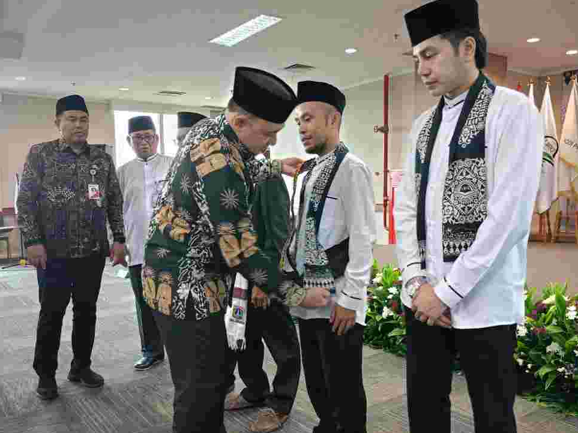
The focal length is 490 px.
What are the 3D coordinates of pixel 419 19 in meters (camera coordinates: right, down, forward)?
(0.34, -0.51, 1.29)

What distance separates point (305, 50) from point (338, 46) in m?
0.50

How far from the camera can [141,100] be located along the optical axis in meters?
11.5

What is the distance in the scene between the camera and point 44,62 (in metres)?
7.84

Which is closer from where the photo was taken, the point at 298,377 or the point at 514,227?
the point at 514,227

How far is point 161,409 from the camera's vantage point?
2532 millimetres

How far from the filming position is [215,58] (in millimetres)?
7696

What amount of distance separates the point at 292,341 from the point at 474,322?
1354mm

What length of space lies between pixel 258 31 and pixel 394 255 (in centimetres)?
337

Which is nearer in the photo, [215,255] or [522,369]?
[215,255]

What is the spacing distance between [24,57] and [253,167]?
752 centimetres

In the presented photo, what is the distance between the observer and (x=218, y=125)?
137 centimetres

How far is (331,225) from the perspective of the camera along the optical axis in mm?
1732

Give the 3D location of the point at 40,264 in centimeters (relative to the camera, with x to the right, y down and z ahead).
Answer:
(-130, 25, 261)

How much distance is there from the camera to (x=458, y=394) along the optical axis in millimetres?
2553

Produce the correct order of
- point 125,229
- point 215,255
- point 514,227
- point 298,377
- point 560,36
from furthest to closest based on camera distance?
point 560,36, point 125,229, point 298,377, point 215,255, point 514,227

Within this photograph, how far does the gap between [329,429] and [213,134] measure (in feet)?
4.34

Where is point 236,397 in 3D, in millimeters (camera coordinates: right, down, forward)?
(-277, 951, 2566)

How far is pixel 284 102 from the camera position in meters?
1.34

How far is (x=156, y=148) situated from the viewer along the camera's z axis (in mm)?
3429

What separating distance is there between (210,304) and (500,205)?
804 mm

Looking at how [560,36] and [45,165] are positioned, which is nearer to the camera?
[45,165]

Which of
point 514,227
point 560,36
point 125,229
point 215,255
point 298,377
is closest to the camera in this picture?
point 514,227
